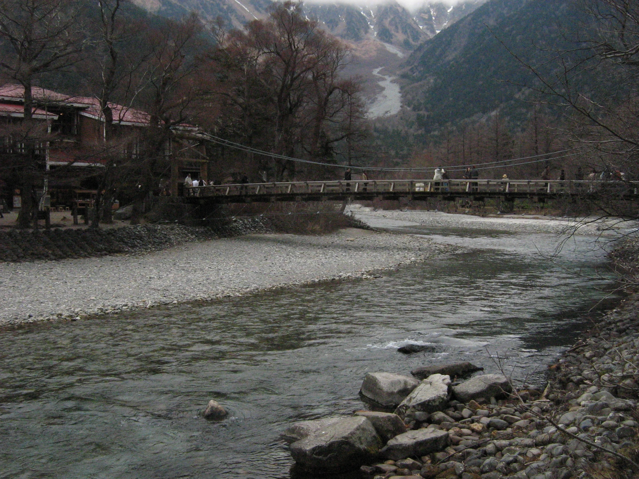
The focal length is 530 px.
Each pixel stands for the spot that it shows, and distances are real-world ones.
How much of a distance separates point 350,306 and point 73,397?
284 inches

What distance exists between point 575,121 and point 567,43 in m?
4.16

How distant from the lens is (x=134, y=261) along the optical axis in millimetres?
20016

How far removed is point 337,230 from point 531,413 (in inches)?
1188

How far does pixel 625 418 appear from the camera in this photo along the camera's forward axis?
4.71 metres

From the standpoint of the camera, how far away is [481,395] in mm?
6398

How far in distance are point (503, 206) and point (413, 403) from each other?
174 feet

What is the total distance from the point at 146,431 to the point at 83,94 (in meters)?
25.1

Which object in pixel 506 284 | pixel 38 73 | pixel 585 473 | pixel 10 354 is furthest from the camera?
pixel 38 73

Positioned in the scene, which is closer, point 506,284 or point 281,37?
point 506,284

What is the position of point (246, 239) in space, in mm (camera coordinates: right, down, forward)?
(-3993, 8, 29062)

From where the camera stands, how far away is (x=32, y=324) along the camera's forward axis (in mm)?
10836

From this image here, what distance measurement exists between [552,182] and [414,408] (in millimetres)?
17171

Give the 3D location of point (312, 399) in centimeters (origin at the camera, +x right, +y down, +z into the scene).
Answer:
(-9, 209, 688)

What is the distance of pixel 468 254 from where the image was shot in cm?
2406

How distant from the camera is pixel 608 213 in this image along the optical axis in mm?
6121

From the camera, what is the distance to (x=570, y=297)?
1376 centimetres

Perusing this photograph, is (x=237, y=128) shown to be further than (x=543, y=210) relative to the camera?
No

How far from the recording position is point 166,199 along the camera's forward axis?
28.5 metres

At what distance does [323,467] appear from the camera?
16.6ft

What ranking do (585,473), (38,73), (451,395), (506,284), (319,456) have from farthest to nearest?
(38,73) → (506,284) → (451,395) → (319,456) → (585,473)

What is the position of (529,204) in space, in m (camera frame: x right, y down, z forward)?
(22.41, -3.74, 56.31)

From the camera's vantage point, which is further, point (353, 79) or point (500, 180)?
point (353, 79)
